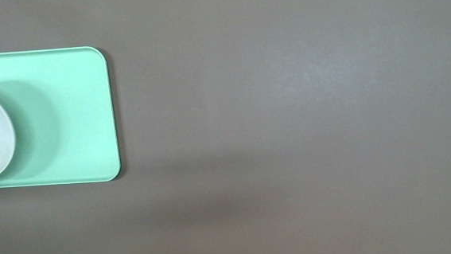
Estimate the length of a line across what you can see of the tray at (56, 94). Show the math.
Real span ~ 26.6 cm
Edges: (53, 49), (60, 183)
Span in the image = sqrt((60 - 53)**2 + (183 - 49)**2) = 134 px
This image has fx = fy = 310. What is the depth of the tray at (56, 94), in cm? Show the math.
Depth = focal length * real span / span in the image = 310 * 26.6 / 134 = 61.5 cm
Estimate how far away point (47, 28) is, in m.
0.59
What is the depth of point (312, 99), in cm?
59.6
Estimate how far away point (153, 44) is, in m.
0.59
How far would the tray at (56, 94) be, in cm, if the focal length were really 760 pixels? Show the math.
Depth = focal length * real span / span in the image = 760 * 26.6 / 134 = 150.9 cm
